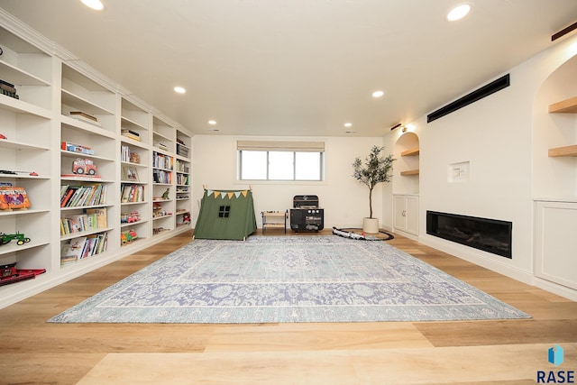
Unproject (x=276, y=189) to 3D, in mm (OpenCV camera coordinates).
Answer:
(-326, -72, 5344)

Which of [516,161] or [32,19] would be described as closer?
[32,19]

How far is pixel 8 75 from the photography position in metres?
1.86

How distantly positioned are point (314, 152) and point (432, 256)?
11.6ft

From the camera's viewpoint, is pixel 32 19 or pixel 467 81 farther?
pixel 467 81

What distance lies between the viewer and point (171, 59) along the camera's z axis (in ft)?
7.11

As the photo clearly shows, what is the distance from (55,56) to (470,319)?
4456 millimetres

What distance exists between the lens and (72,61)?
7.23ft

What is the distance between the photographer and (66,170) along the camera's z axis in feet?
8.27

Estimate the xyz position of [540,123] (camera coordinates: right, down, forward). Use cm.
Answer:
(268, -74, 212)

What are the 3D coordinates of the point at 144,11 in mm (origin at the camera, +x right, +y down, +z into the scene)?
(-1137, -1433, 1578)

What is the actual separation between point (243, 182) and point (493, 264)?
483cm

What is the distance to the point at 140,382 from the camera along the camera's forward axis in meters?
1.00

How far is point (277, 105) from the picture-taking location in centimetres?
334

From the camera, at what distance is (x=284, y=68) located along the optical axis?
2.31m

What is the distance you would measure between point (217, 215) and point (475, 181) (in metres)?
4.27

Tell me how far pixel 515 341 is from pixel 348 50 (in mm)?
2638

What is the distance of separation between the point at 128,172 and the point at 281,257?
282 cm

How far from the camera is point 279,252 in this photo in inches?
125

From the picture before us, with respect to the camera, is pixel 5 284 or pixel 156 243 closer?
pixel 5 284

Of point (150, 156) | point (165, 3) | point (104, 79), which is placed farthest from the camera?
point (150, 156)

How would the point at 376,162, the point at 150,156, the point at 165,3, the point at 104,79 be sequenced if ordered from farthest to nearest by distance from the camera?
the point at 376,162
the point at 150,156
the point at 104,79
the point at 165,3

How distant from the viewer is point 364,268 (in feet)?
8.14
